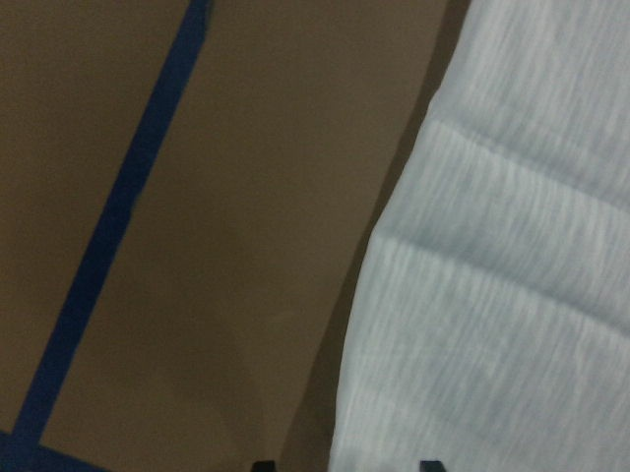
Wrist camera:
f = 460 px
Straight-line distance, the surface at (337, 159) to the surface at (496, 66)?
My estimate is 6.8 centimetres.
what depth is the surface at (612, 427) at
Around 16.7 centimetres.
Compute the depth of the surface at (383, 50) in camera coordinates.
It's about 16.5 centimetres away.
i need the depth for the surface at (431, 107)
16.4 centimetres from the camera.
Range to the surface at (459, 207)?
Its depth is about 16.4 centimetres.
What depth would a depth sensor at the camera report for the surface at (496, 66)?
Depth: 16.7 centimetres.
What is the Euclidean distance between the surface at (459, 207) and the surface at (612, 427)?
My estimate is 9.9 centimetres.
